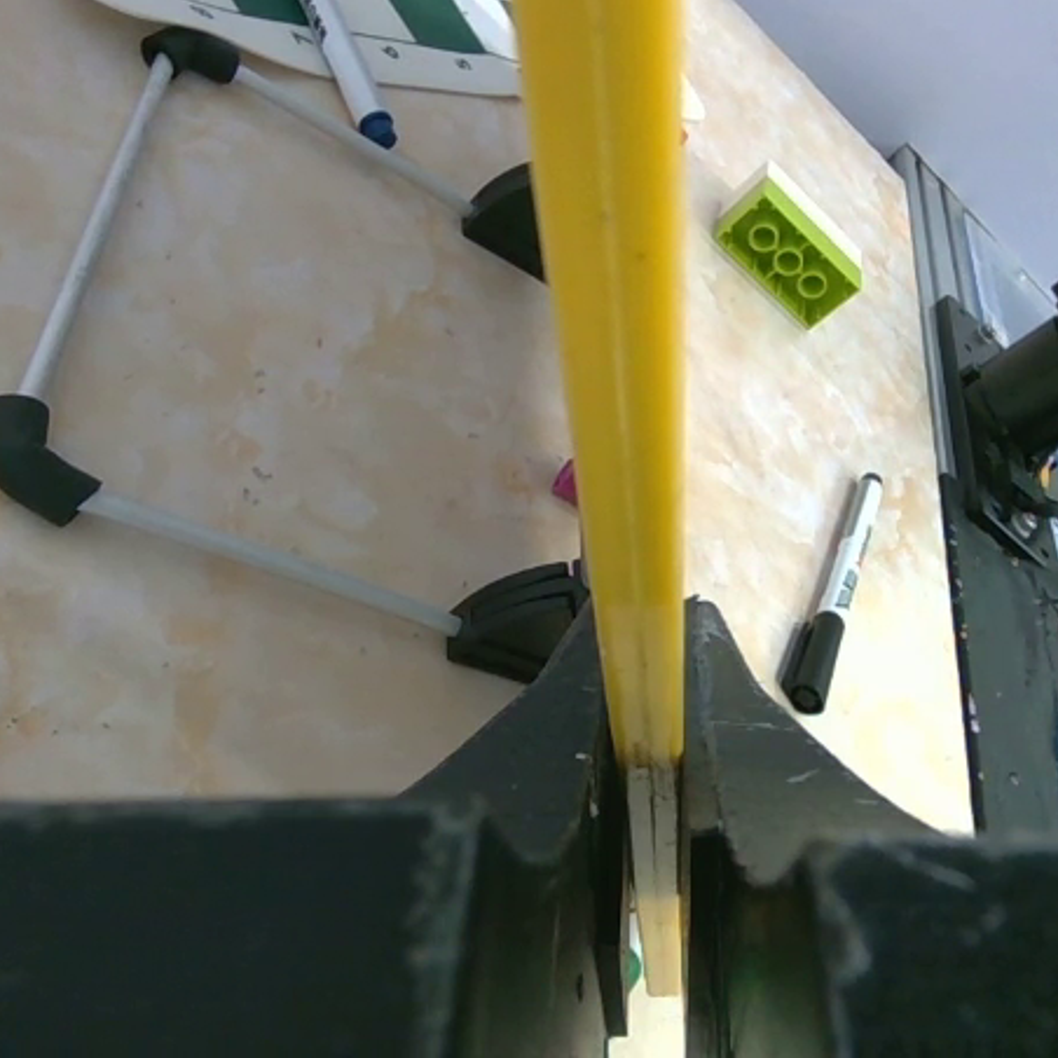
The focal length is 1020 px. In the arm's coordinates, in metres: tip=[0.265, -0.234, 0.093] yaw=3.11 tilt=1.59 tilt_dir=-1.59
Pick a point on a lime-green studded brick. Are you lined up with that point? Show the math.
Lime-green studded brick: pixel (782, 239)
Where the gripper would land if lowered straight down: (373, 820)
Error right in the image ≈ 0.136 m
Error up in the image ≈ 0.307 m
Image right, in the arm's axes = (cos(yaw), sin(yaw)) = (cos(3.11), sin(3.11)) = (-1.000, 0.032)
Image up, in the arm's axes = (-sin(yaw), cos(yaw)) = (-0.032, -1.000)
Move = error right * image right + error up * image up = 0.136 * (-1.000, 0.032) + 0.307 * (-0.032, -1.000) = (-0.146, -0.303) m
New position = tip + move = (0.265, -0.234) + (-0.146, -0.303) = (0.119, -0.537) m
Distance to move = sqrt((-0.146)^2 + (-0.303)^2) = 0.336 m
Lined up (within 0.02 m)? 0.336 >= 0.02, so no
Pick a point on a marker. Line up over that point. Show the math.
Marker: pixel (333, 52)
Where the gripper would land if lowered straight down: (373, 820)
Error right in the image ≈ -0.066 m
Error up in the image ≈ 0.222 m
Image right, in the arm's axes = (cos(yaw), sin(yaw)) = (cos(3.11), sin(3.11)) = (-1.000, 0.032)
Image up, in the arm's axes = (-sin(yaw), cos(yaw)) = (-0.032, -1.000)
Move = error right * image right + error up * image up = -0.066 * (-1.000, 0.032) + 0.222 * (-0.032, -1.000) = (0.059, -0.224) m
New position = tip + move = (0.265, -0.234) + (0.059, -0.224) = (0.324, -0.458) m
Distance to move = sqrt(0.059^2 + (-0.224)^2) = 0.232 m
Lined up already (within 0.02 m)? 0.232 >= 0.02, so no
